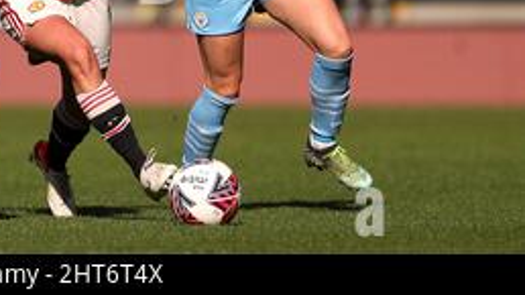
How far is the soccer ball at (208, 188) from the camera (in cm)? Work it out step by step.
Endpoints: (168, 192), (240, 192)
True size: about 29.4 cm
Size in the image = 240 - 168 = 72 px
Focal length: about 4420 px
Distance = focal length * true size / size in the image = 4420 * 29.4 / 72 = 1804.8 cm
